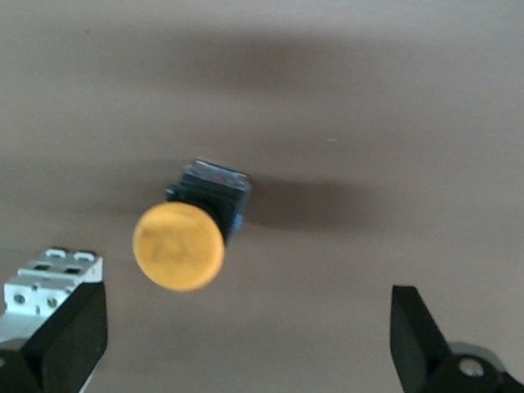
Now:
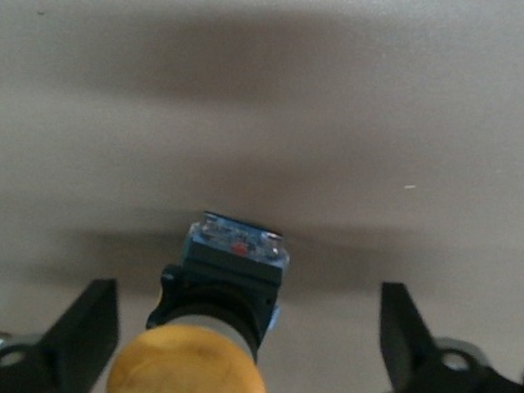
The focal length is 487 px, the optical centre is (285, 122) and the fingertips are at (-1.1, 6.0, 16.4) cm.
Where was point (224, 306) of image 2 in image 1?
[205, 204]
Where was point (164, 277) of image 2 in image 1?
[168, 191]
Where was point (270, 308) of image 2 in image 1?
[233, 211]
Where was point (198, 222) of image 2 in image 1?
[191, 164]
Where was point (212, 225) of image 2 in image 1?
[200, 167]
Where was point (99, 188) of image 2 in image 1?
[129, 147]
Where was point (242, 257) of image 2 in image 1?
[218, 183]
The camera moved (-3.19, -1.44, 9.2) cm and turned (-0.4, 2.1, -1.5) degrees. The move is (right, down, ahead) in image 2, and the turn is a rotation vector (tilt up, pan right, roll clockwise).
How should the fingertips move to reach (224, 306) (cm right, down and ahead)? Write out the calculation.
Same point in image 1: (205, 204)
Lens distortion: small
Without the rotation = (205, 204) rotated by (0.4, -2.1, 1.5) degrees = (185, 199)
Disparity in y = 199 - 306 = -107 px
Pixels from centre = 199 - 122 = 77 px
Depth = (focal length * move down - pixels from centre * move ahead) / disparity = (487 * (-1.44) - 77 * 9.2) / (-107) = (-701.28 - 708.4) / (-107) = -1409.68 / (-107) = 13.2 cm
Right of the camera = (x - centre x) * depth / focal length = (224 - 285) * 13.2 / 487 = -1.7 cm
Down from the camera = (y - centre y) * depth / focal length = (306 - 122) * 13.2 / 487 = 5.0 cm
Offset = (right, down, depth) - fingertips = (-1.7, 5.0, 13.2) - (-1.1, 6.0, 16.4) = (-0.6, -1.0, -3.2) cm
If I closed now, would that point be between the fingertips? maybe
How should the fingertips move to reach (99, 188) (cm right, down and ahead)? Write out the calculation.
Same point in image 1: (129, 147)
Lens distortion: small
Without the rotation = (129, 147) rotated by (0.4, -2.1, 1.5) degrees = (109, 140)
Disparity in y = 140 - 188 = -48 px
Pixels from centre = 140 - 122 = 18 px
Depth = (focal length * move down - pixels from centre * move ahead) / disparity = (487 * (-1.44) - 18 * 9.2) / (-48) = (-701.28 - 165.6) / (-48) = -866.88 / (-48) = 18.1 cm
Right of the camera = (x - centre x) * depth / focal length = (99 - 285) * 18.1 / 487 = -6.9 cm
Down from the camera = (y - centre y) * depth / focal length = (188 - 122) * 18.1 / 487 = 2.5 cm
Offset = (right, down, depth) - fingertips = (-6.9, 2.5, 18.1) - (-1.1, 6.0, 16.4) = (-5.8, -3.5, 1.7) cm
If I closed now, would that point be between the fingertips? no
